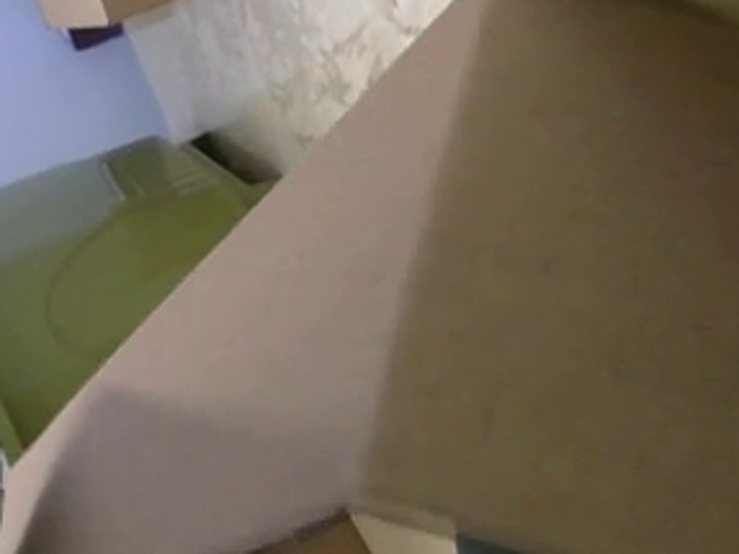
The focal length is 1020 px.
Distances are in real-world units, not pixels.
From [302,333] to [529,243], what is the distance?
25 millimetres

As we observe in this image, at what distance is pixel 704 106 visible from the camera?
124 millimetres

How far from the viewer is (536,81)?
12.3 cm

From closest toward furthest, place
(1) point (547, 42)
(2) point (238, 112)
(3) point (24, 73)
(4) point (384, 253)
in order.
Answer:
(4) point (384, 253)
(1) point (547, 42)
(2) point (238, 112)
(3) point (24, 73)

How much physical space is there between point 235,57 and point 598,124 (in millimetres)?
380

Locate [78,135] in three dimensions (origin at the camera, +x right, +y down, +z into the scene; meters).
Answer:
(-0.220, -0.107, 0.749)

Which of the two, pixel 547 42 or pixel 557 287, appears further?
pixel 547 42

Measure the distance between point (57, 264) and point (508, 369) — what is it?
37.8 cm

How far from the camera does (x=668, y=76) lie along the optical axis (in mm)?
127

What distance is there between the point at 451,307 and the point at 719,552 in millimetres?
30

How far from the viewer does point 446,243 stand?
0.331ft

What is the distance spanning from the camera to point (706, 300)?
10.2 cm

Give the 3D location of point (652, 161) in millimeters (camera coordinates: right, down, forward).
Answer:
(30, -12, 115)

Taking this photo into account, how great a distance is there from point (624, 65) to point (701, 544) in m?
0.07

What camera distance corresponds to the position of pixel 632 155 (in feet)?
0.38

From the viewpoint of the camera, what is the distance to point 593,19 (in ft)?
0.44

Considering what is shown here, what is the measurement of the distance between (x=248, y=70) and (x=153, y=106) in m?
0.32

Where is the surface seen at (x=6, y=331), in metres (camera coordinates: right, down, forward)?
(-0.154, 0.023, 0.413)

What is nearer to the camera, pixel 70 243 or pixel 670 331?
pixel 670 331

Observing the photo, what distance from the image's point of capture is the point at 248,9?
1.401ft

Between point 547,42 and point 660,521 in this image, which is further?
point 547,42

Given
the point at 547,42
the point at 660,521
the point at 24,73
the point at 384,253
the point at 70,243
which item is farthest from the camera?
the point at 24,73

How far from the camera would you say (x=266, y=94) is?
0.46 meters
